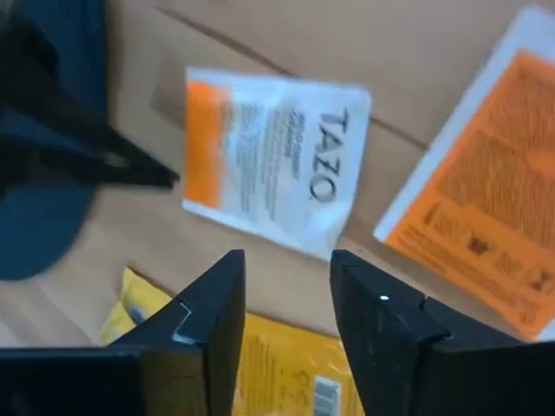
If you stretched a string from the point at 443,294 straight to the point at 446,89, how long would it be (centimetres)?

7.2 centimetres.

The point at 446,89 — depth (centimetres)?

12.4 centimetres.

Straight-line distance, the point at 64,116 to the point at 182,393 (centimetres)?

12.4 centimetres.

